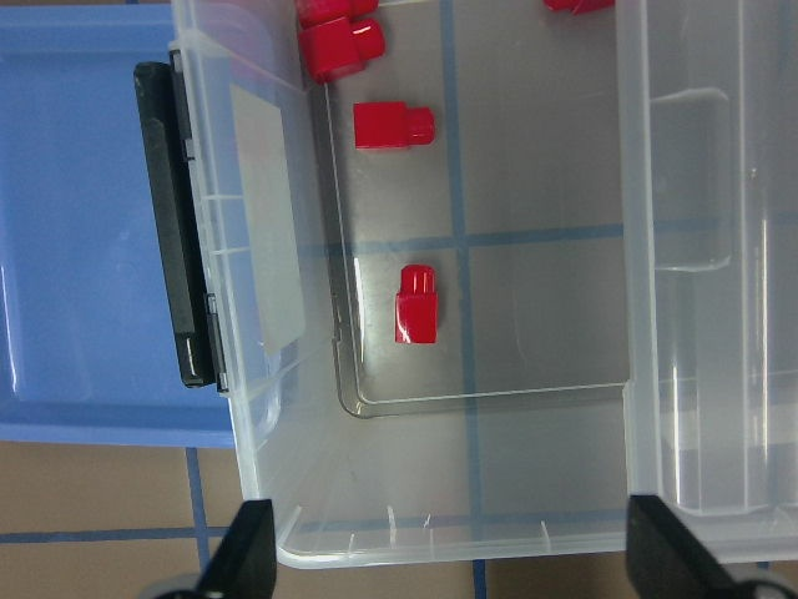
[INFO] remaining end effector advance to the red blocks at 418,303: 27.5 centimetres
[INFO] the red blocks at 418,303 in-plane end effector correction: left by 0.3 centimetres; up by 2.5 centimetres
